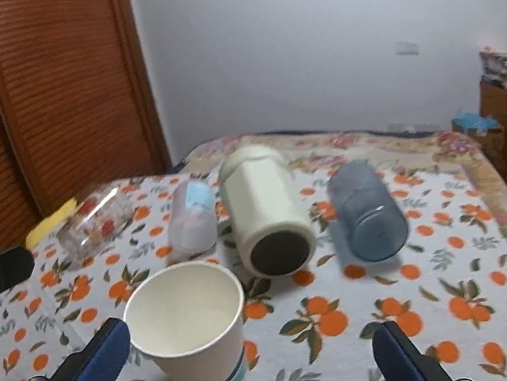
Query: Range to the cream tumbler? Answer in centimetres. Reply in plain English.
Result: From where the picture was taken, the cream tumbler is about 25.7 cm away.
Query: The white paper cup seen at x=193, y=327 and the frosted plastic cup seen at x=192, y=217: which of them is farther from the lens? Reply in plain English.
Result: Between the frosted plastic cup seen at x=192, y=217 and the white paper cup seen at x=193, y=327, the one that lies farther from the camera is the frosted plastic cup.
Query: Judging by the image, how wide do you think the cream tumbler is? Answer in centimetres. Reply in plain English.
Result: For the cream tumbler, the width is 6.8 cm.
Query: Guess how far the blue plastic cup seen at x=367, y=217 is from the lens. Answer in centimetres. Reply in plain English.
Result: The estimated depth of the blue plastic cup seen at x=367, y=217 from the camera is 25.4 cm.
